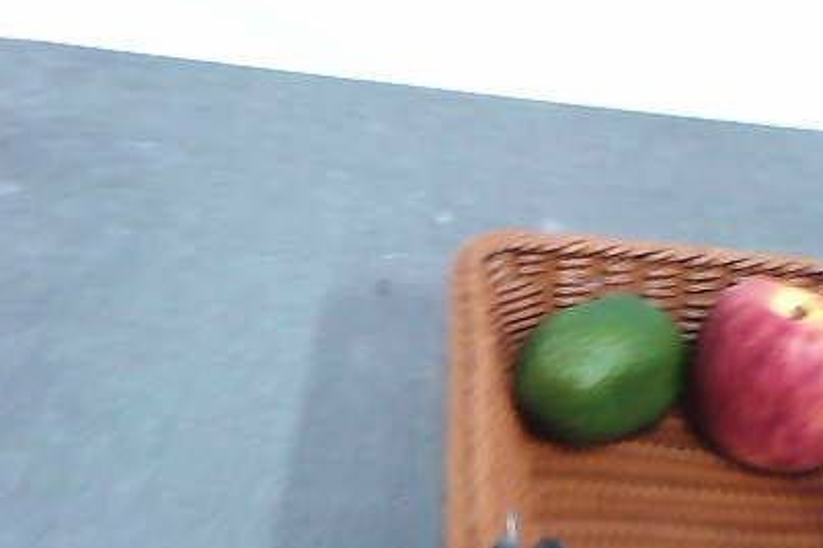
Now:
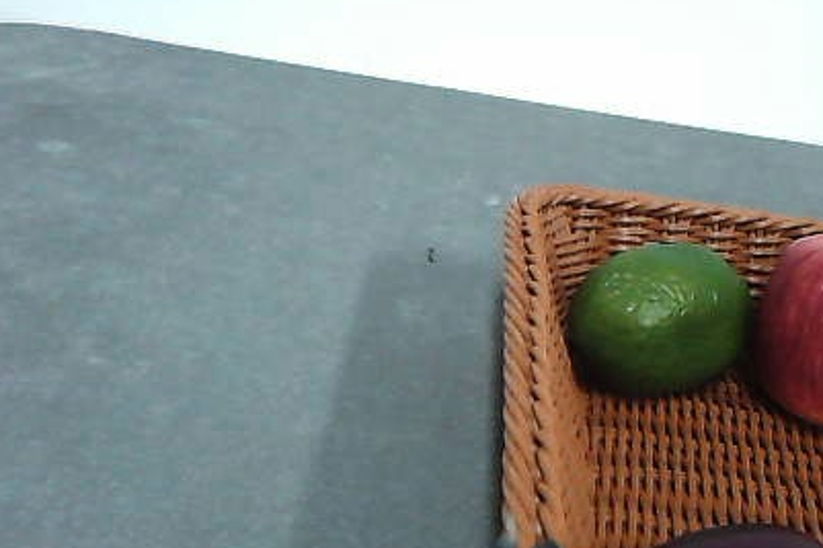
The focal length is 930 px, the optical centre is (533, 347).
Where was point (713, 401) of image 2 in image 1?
[653, 442]
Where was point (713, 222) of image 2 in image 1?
[653, 261]
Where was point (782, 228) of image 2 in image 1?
[719, 264]
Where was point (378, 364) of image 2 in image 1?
[333, 419]
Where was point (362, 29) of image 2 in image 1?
[309, 29]
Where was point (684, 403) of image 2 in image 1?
[626, 446]
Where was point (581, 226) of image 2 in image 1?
[526, 272]
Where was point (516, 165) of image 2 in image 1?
[468, 173]
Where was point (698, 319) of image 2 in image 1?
[634, 376]
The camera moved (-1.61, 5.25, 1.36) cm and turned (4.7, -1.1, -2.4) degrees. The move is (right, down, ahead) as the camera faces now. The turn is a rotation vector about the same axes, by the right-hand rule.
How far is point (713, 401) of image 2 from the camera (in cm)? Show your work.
Same point in image 1: (653, 442)
Lens distortion: small
With the camera's turn undone = (653, 442) rotated by (-4.7, 1.1, 2.4) degrees = (667, 526)
Shift in y = 526 - 401 = 125 px
Pixels from centre = 526 - 347 = 179 px
Depth = (focal length * move down - pixels from centre * move ahead) / shift = (930 * 5.25 - 179 * 1.36) / 125 = (4882.5 - 243.44) / 125 = 4639.06 / 125 = 37.1 cm
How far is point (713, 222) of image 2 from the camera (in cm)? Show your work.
Same point in image 1: (653, 261)
Lens distortion: small
With the camera's turn undone = (653, 261) rotated by (-4.7, 1.1, 2.4) degrees = (673, 343)
Shift in y = 343 - 222 = 121 px
Pixels from centre = 343 - 347 = -4 px
Depth = (focal length * move down - pixels from centre * move ahead) / shift = (930 * 5.25 - (-4) * 1.36) / 121 = (4882.5 - (-5.44)) / 121 = 4887.94 / 121 = 40.4 cm
